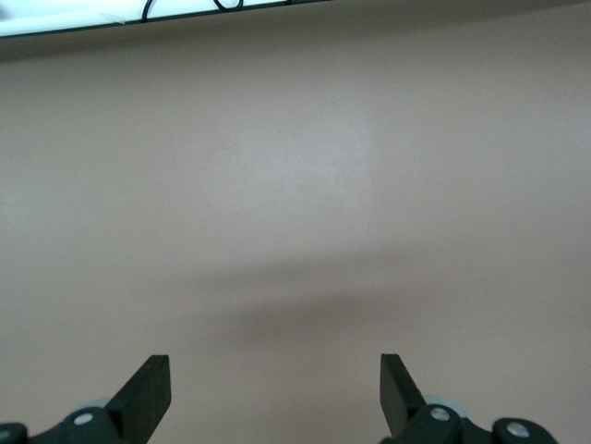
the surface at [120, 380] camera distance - 22 in
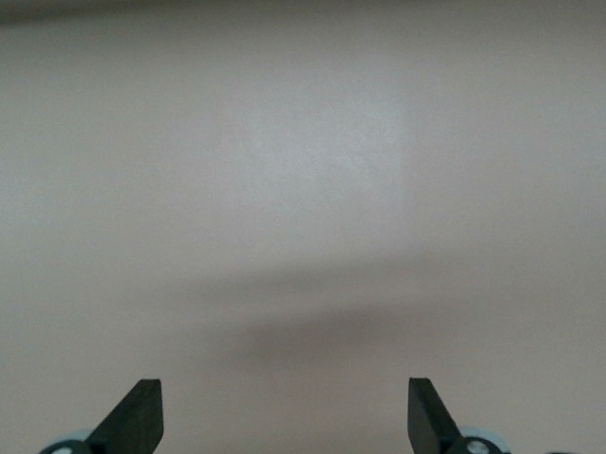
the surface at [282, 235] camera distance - 21 in
